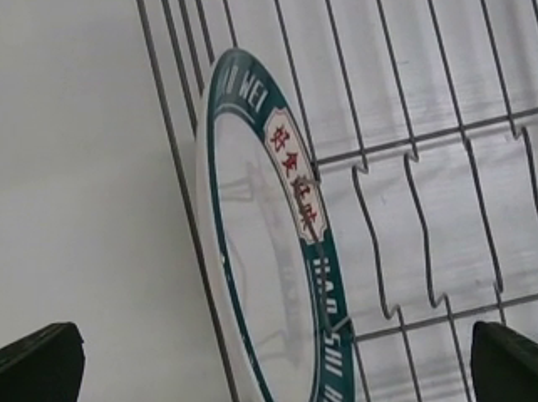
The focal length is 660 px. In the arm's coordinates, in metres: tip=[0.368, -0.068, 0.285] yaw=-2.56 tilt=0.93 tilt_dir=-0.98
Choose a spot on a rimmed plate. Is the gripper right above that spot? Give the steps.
Rimmed plate: pixel (284, 290)
Going straight down, the gripper lands at: (293, 309)
Error right in the picture ≈ -0.005 m
Error up in the picture ≈ 0.012 m
Picture right, in the arm's axes = (cos(yaw), sin(yaw)) = (cos(-2.56), sin(-2.56)) = (-0.836, -0.549)
Picture up, in the arm's axes = (-sin(yaw), cos(yaw)) = (0.549, -0.836)
Move = error right * picture right + error up * picture up = -0.005 * (-0.836, -0.549) + 0.012 * (0.549, -0.836) = (0.011, -0.007) m
New position = tip + move = (0.368, -0.068) + (0.011, -0.007) = (0.379, -0.075) m
Distance to move = sqrt(0.011^2 + (-0.007)^2) = 0.013 m
Lined up (within 0.02 m)? 0.013 < 0.02, so yes
